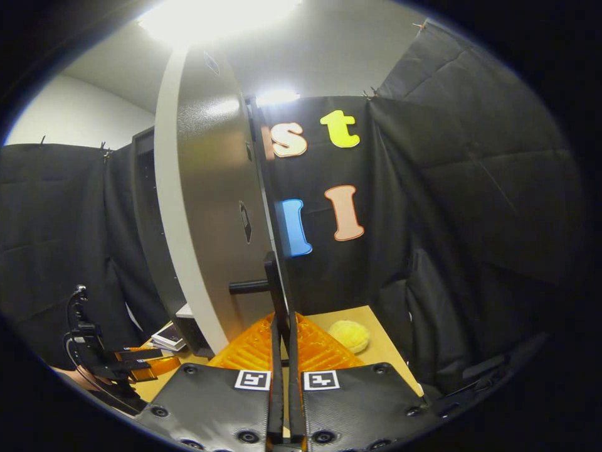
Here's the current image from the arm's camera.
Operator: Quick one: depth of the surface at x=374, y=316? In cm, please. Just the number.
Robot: 46.0
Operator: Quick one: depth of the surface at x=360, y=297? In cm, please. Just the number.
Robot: 62.1
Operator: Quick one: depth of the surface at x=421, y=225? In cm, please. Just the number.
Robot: 50.4
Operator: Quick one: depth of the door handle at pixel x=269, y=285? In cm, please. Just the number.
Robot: 10.8
